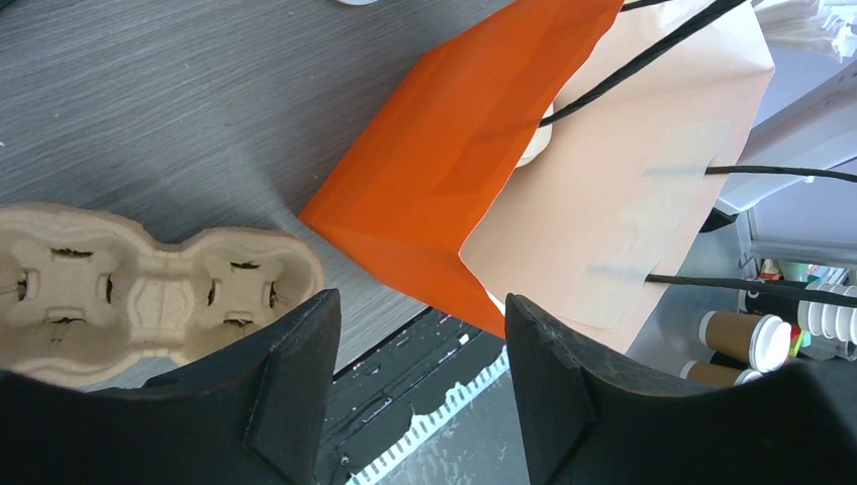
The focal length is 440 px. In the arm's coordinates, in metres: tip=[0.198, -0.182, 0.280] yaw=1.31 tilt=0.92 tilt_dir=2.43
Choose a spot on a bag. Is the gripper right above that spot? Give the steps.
Bag: at (465, 231)
Spot straight below the gripper: (292, 251)
Error right in the picture ≈ 0.022 m
Error up in the picture ≈ 0.021 m
Picture right, in the arm's axes = (cos(yaw), sin(yaw)) = (cos(1.31), sin(1.31)) = (0.258, 0.966)
Picture up, in the arm's axes = (-sin(yaw), cos(yaw)) = (-0.966, 0.258)
Move = error right * picture right + error up * picture up = 0.022 * (0.258, 0.966) + 0.021 * (-0.966, 0.258) = (-0.015, 0.027) m
New position = tip + move = (0.198, -0.182) + (-0.015, 0.027) = (0.183, -0.155) m
Length of the move = sqrt((-0.015)^2 + 0.027^2) = 0.031 m
Lined up (within 0.02 m)? 0.031 >= 0.02, so no
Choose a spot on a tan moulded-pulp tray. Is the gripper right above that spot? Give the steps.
Tan moulded-pulp tray: at (114, 298)
Spot straight below the gripper: (292, 251)
Error right in the picture ≈ -0.112 m
Error up in the picture ≈ -0.030 m
Picture right, in the arm's axes = (cos(yaw), sin(yaw)) = (cos(1.31), sin(1.31)) = (0.258, 0.966)
Picture up, in the arm's axes = (-sin(yaw), cos(yaw)) = (-0.966, 0.258)
Move = error right * picture right + error up * picture up = -0.112 * (0.258, 0.966) + (-0.030) * (-0.966, 0.258) = (0.000, -0.116) m
New position = tip + move = (0.198, -0.182) + (0.000, -0.116) = (0.198, -0.298) m
Length of the move = sqrt(0.000^2 + (-0.116)^2) = 0.116 m
Lined up (within 0.02 m)? 0.116 >= 0.02, so no
